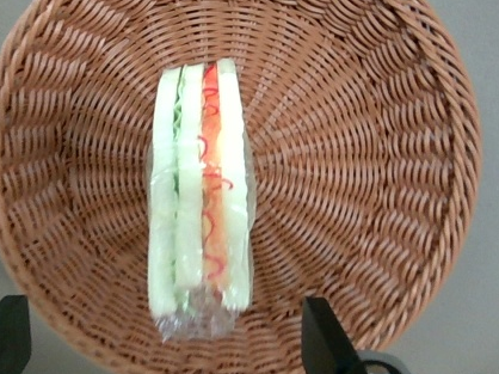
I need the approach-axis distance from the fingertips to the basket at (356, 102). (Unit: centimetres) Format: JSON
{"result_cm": 14.9}
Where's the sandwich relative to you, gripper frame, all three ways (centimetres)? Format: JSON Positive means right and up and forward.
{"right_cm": 1.1, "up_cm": 2.1, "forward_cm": 6.6}
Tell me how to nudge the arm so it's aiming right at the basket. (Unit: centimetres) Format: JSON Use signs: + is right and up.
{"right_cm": 11.2, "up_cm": 6.3}
